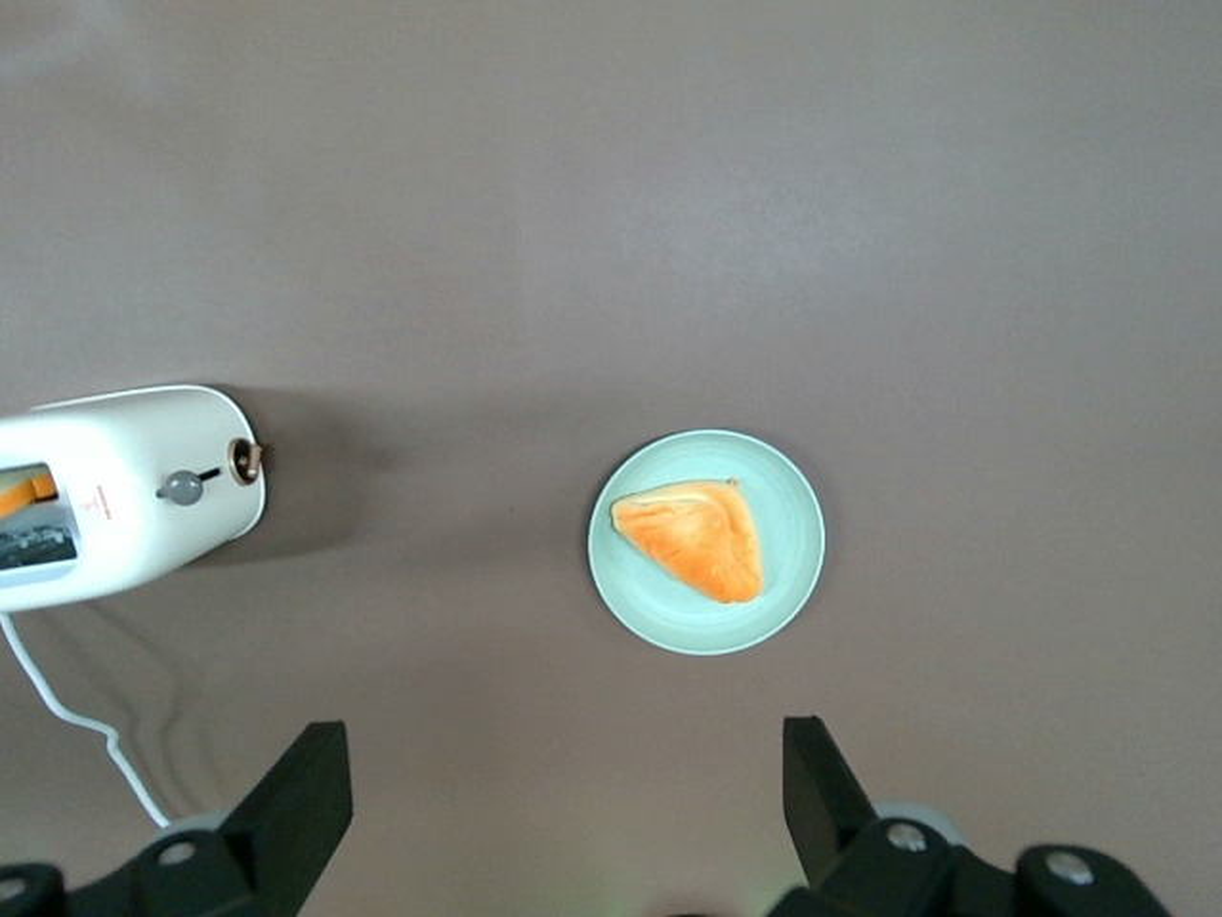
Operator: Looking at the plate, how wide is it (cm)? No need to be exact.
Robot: 20 centimeters
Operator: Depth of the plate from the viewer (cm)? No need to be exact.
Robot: 64 centimeters
